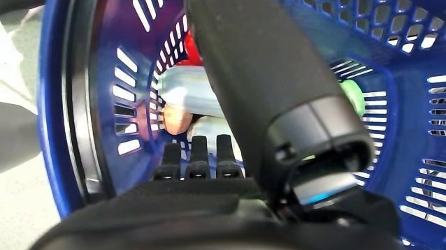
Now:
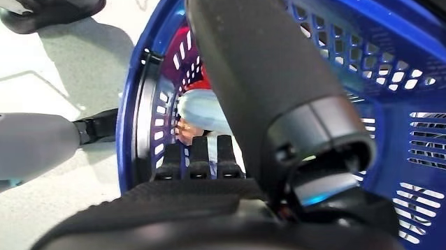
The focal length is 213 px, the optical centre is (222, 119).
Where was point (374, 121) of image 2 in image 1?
[385, 93]
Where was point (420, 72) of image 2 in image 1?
[441, 22]
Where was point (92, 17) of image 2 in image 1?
out of view
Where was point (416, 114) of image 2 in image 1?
[436, 79]
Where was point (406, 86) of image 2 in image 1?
[423, 45]
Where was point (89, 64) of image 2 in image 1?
hidden
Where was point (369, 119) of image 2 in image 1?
[379, 92]
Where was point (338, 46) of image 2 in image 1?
out of view
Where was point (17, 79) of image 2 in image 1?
out of view
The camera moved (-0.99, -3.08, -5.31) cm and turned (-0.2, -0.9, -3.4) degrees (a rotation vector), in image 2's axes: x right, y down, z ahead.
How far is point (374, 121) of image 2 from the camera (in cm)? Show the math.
Same point in image 1: (385, 93)
Lens distortion: small
With the camera's turn undone = (385, 93) rotated by (0.2, 0.9, 3.4) degrees = (392, 102)
Disparity in y = 102 - 121 = -19 px
Pixels from centre = 102 - 119 = -17 px
Depth = (focal length × move down - pixels from centre × move ahead) / disparity = (213 × (-3.08) - (-17) × (-5.31)) / (-19) = (-656.04 - 90.27) / (-19) = -746.31 / (-19) = 39.3 cm
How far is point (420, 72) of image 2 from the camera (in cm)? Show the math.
Same point in image 1: (441, 22)
Lens distortion: small
With the camera's turn undone = (441, 22) rotated by (0.2, 0.9, 3.4) degrees = (454, 33)
Disparity in y = 33 - 72 = -39 px
Pixels from centre = 33 - 119 = -86 px
Depth = (focal length × move down - pixels from centre × move ahead) / disparity = (213 × (-3.08) - (-86) × (-5.31)) / (-39) = (-656.04 - 456.66) / (-39) = -1112.7 / (-39) = 28.5 cm
